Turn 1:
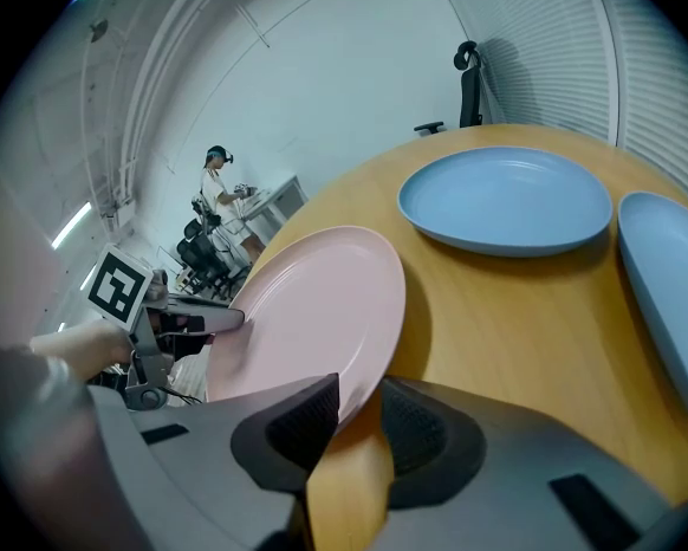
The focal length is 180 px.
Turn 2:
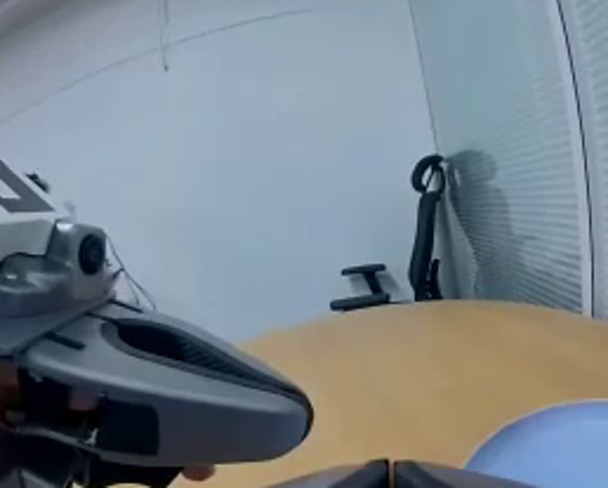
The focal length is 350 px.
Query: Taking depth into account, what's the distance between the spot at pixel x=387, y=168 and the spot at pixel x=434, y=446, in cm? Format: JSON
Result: {"result_cm": 174}
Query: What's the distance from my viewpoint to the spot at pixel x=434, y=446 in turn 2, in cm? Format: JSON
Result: {"result_cm": 36}
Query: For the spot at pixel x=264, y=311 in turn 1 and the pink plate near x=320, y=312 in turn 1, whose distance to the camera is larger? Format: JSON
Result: {"result": "spot at pixel x=264, y=311 in turn 1"}
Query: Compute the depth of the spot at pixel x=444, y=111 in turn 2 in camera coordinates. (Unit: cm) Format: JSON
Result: {"result_cm": 154}
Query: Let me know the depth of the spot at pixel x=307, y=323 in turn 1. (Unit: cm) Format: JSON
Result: {"result_cm": 17}
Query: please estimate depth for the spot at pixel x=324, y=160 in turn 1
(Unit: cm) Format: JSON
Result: {"result_cm": 175}
